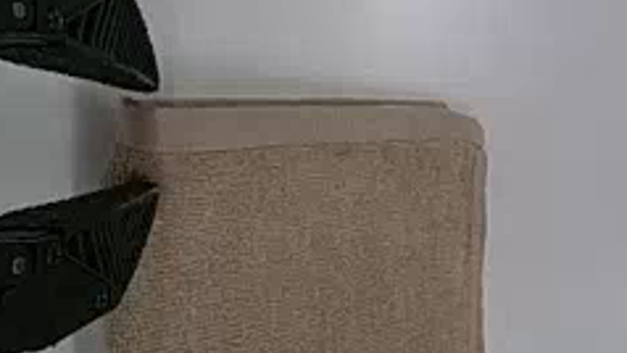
Can you tell how far the spot at pixel (304, 30) is from the camera, in millimeters? Digits only.
248
distance from camera to the spot at pixel (617, 40), in millimeters? Digits only.
340
depth of the towel located at (306, 285)
Report lengths in millimeters. Digits only.
239
Which of the spot at pixel (251, 267) and the spot at pixel (507, 177) is the camera farther from?
spot at pixel (507, 177)
Kindly provide the distance between the spot at pixel (251, 267) and the towel located at (306, 285). Report lengths in millimeters. Digits only.
26
how far past the spot at pixel (156, 106) is the spot at pixel (391, 27), depth-wise
Report lengths in millimeters. Digits only.
60
